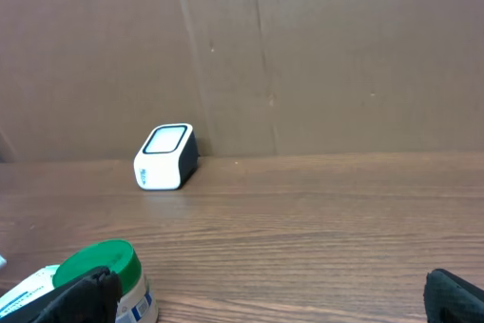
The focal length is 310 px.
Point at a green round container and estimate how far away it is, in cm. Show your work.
Location: (112, 253)
Opposite edges: (66, 260), (141, 270)
Apparent span = √((141 - 66)² + (270 - 260)²) = 76 px
True span ≈ 6.6 cm
Distance = focal length × true span / apparent span = 310 × 6.6 / 76 = 26.9 cm
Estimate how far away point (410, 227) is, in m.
0.394
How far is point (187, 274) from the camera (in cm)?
36.4
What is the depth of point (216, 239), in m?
0.418
